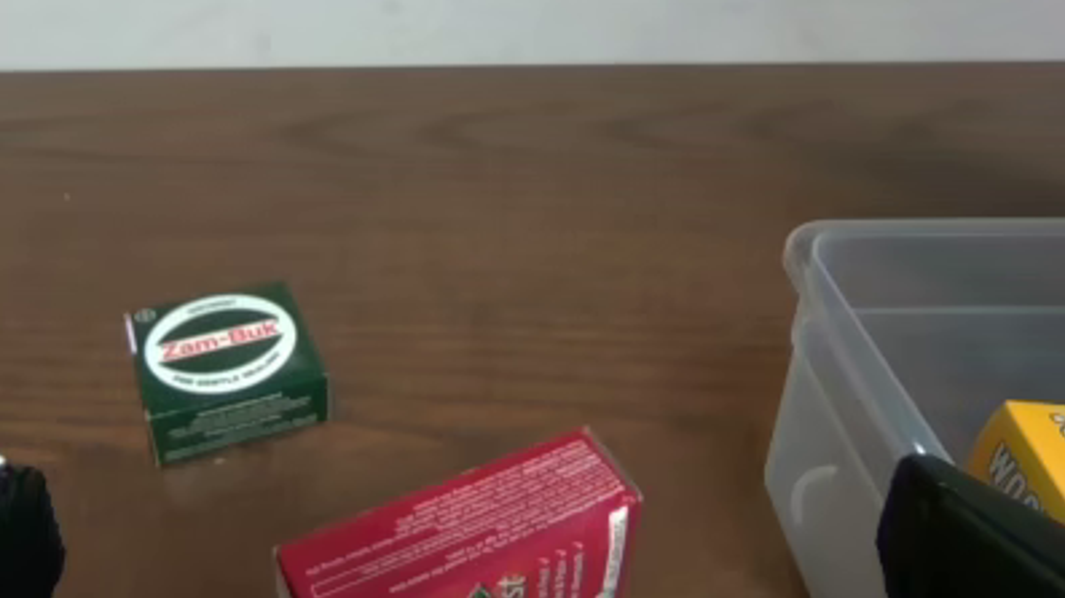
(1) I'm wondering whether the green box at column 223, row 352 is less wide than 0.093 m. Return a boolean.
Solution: true
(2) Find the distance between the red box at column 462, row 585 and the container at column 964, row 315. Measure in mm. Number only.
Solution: 198
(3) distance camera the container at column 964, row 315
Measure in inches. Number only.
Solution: 11.3
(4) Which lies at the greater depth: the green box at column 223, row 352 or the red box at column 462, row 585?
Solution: green box
